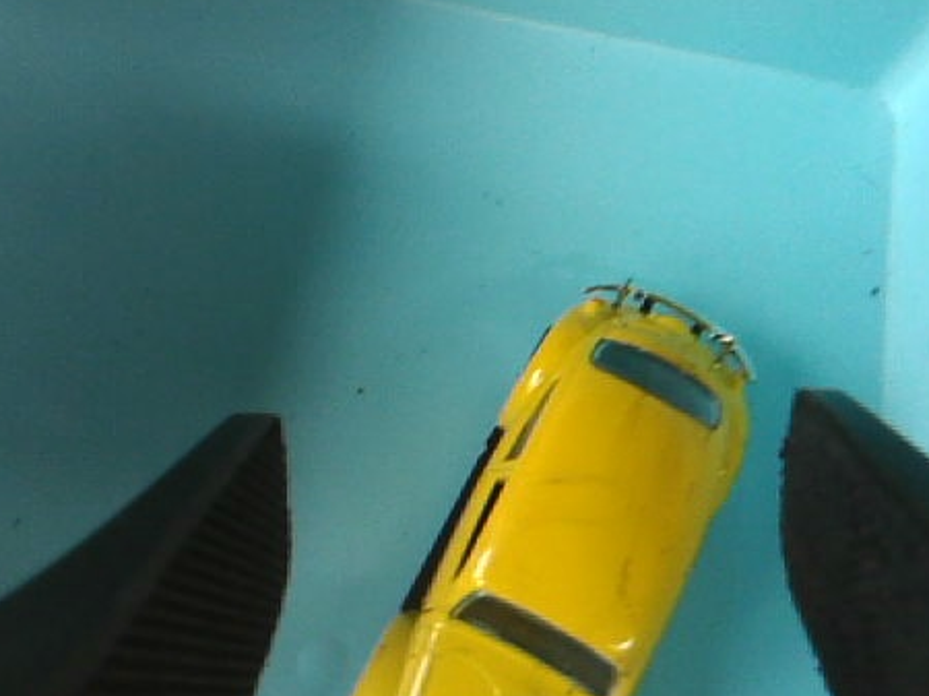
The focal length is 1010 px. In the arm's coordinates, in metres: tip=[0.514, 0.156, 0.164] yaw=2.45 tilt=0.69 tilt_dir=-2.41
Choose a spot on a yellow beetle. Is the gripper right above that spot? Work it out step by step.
Yellow beetle: at (593, 525)
Going straight down, the gripper lands at: (497, 521)
Gap right in the image: about 0.017 m
Gap up in the image: about 0.000 m
Image right, in the arm's axes = (cos(yaw), sin(yaw)) = (cos(2.45), sin(2.45)) = (-0.770, 0.638)
Image up, in the arm's axes = (-sin(yaw), cos(yaw)) = (-0.638, -0.770)
Move = gap right * image right + gap up * image up = 0.017 * (-0.770, 0.638) + 0.000 * (-0.638, -0.770) = (-0.013, 0.011) m
New position = tip + move = (0.514, 0.156) + (-0.013, 0.011) = (0.501, 0.167) m
Length of the move = sqrt((-0.013)^2 + 0.011^2) = 0.017 m
Lined up (within 0.02 m)? 0.017 < 0.02, so yes
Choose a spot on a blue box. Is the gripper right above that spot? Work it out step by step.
Blue box: at (378, 131)
Going straight down, the gripper lands at: (497, 521)
Gap right in the image: about -0.029 m
Gap up in the image: about 0.088 m
Image right, in the arm's axes = (cos(yaw), sin(yaw)) = (cos(2.45), sin(2.45)) = (-0.770, 0.638)
Image up, in the arm's axes = (-sin(yaw), cos(yaw)) = (-0.638, -0.770)
Move = gap right * image right + gap up * image up = -0.029 * (-0.770, 0.638) + 0.088 * (-0.638, -0.770) = (-0.034, -0.086) m
New position = tip + move = (0.514, 0.156) + (-0.034, -0.086) = (0.480, 0.070) m
Length of the move = sqrt((-0.034)^2 + (-0.086)^2) = 0.092 m
Lined up (within 0.02 m)? 0.092 >= 0.02, so no
